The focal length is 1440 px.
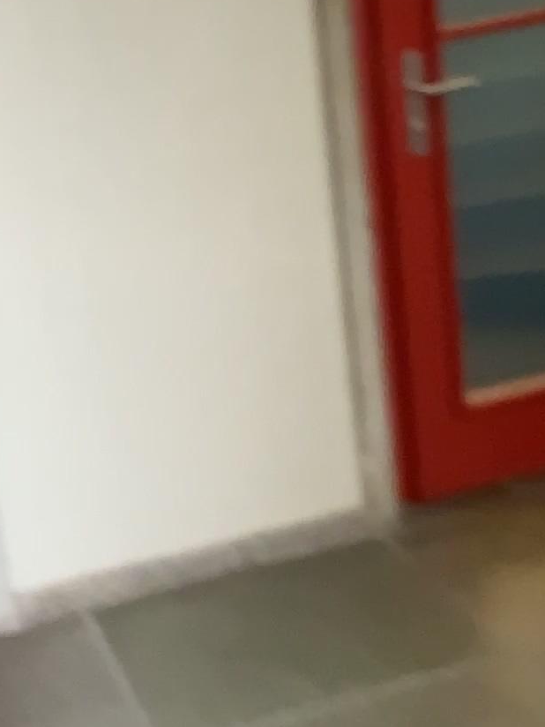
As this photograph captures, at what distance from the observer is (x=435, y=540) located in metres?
3.35

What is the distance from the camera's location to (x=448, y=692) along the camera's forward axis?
2.73m

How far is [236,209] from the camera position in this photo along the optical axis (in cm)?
309

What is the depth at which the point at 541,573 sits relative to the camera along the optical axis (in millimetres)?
3149

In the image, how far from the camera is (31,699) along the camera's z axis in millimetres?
2850

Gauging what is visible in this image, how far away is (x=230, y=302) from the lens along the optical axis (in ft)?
10.3

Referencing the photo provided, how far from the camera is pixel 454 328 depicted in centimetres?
341

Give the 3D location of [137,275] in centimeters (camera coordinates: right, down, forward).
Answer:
(-29, -19, 304)

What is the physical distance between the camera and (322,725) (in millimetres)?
2663

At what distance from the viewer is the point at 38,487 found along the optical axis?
3.09 m

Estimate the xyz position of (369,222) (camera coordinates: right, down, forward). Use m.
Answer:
(0.22, -0.32, 3.25)
